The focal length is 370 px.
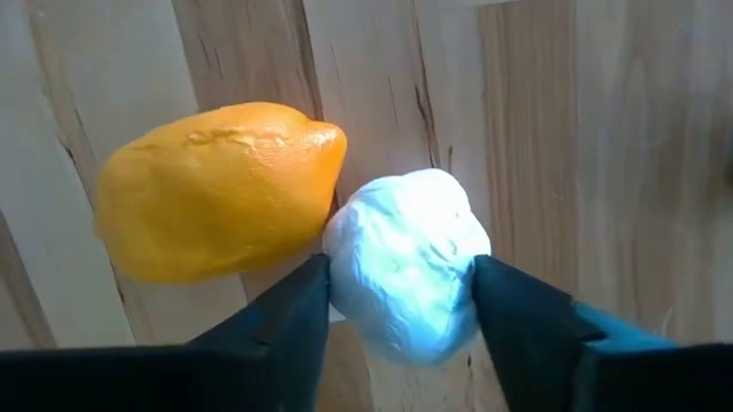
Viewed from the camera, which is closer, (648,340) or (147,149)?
(648,340)

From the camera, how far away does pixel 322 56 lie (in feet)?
0.405

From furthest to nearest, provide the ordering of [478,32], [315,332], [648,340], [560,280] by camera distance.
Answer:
[560,280] → [478,32] → [315,332] → [648,340]

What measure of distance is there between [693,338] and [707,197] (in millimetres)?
57

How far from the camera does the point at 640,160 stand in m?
0.128

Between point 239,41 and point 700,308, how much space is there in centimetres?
19.4

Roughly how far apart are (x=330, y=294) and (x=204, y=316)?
0.269 feet

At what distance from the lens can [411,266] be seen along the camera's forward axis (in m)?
0.096

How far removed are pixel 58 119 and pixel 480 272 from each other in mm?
153

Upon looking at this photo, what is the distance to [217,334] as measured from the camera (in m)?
0.062

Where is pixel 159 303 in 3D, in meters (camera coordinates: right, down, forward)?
(-0.087, 0.039, 0.150)

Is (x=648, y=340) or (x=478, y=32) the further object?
(x=478, y=32)

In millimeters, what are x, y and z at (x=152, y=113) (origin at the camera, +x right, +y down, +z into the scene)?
(-78, -33, 130)

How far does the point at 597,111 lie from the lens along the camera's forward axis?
0.124 meters

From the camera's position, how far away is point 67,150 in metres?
0.135

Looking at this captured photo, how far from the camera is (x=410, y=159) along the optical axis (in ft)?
0.429

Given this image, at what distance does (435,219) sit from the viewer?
0.103 meters
